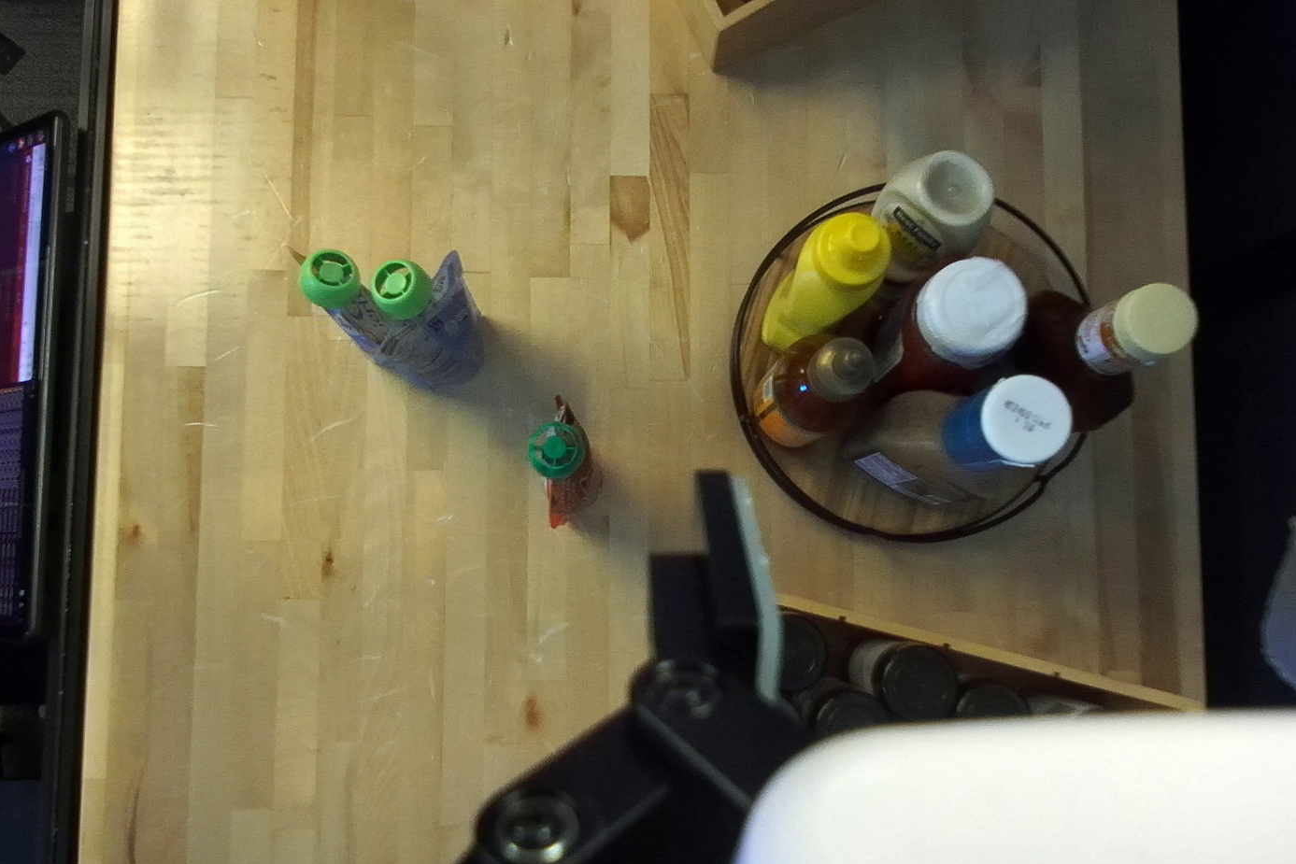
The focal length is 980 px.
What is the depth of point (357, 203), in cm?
69.6
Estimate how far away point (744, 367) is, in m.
0.67
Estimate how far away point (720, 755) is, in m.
0.10
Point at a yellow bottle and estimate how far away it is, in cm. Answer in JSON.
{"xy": [843, 257], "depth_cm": 52.1}
